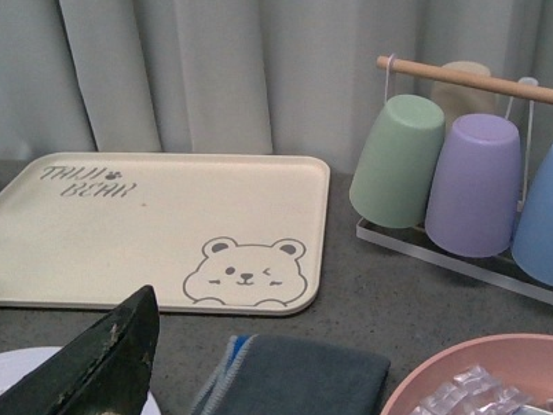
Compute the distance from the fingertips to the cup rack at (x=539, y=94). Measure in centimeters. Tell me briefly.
Roughly 42.6 centimeters.
